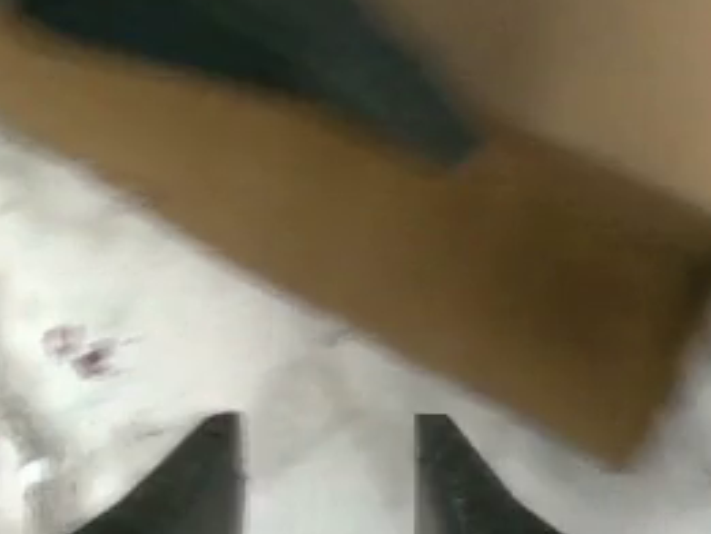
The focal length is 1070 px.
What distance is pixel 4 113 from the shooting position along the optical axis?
0.26 metres

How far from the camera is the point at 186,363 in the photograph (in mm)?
275

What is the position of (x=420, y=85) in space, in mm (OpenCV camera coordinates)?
(10, -28, 165)

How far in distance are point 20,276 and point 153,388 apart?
52 mm

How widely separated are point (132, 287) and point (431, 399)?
0.09 m

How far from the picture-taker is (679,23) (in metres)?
0.20

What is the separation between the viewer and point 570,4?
206 mm

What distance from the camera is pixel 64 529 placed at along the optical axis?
0.27 metres

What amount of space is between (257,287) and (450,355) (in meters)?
0.07

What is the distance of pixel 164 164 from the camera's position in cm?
25.3

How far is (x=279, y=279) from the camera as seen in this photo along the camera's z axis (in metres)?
0.24

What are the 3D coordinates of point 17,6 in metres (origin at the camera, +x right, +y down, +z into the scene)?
(-0.053, -0.040, 0.168)

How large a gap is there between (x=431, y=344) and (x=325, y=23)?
96 mm

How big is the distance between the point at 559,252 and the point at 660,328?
27 mm

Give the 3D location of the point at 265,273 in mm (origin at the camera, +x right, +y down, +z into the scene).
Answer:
(-20, 2, 241)

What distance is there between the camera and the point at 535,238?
23.6 centimetres

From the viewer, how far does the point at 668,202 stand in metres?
0.20

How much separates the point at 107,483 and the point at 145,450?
0.01 meters
